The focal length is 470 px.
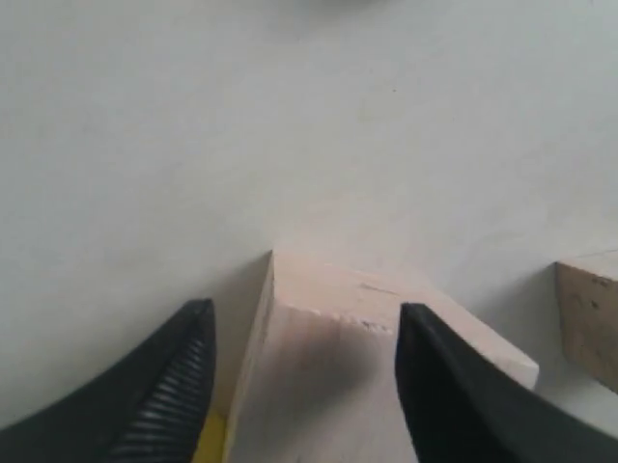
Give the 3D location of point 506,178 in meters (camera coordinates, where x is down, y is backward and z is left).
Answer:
(-0.014, -0.216, -0.090)

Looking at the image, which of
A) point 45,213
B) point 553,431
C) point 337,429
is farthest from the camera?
point 45,213

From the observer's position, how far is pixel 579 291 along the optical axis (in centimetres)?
20.4

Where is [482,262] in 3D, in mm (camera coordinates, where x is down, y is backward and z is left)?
(24, -219, -80)

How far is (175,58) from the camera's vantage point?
7.76 inches

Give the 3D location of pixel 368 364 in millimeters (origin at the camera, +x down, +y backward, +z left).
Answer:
(44, -137, -17)

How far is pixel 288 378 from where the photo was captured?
0.445 ft

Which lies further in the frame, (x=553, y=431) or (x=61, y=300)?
(x=61, y=300)

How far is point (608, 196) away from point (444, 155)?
80 mm

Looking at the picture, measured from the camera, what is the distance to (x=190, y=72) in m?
0.20

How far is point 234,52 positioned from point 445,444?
0.542 feet

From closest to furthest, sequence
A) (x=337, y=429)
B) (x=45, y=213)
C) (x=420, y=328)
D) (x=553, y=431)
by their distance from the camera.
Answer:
(x=553, y=431), (x=420, y=328), (x=337, y=429), (x=45, y=213)

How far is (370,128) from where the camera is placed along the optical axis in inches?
8.17

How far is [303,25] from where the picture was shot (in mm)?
200

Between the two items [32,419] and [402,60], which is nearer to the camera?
[32,419]

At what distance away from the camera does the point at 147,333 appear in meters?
0.21

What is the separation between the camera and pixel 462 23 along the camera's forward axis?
0.676 ft

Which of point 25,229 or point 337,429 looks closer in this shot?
point 337,429

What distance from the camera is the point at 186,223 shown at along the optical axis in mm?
205

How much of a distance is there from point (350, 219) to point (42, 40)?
0.477 ft

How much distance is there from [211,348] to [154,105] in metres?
0.12

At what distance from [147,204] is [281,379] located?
0.10 metres
